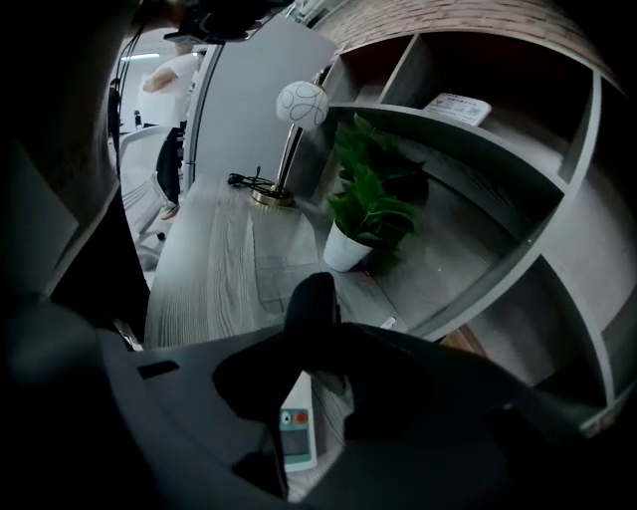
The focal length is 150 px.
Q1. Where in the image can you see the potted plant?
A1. (373, 194)

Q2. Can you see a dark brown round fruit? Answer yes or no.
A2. No.

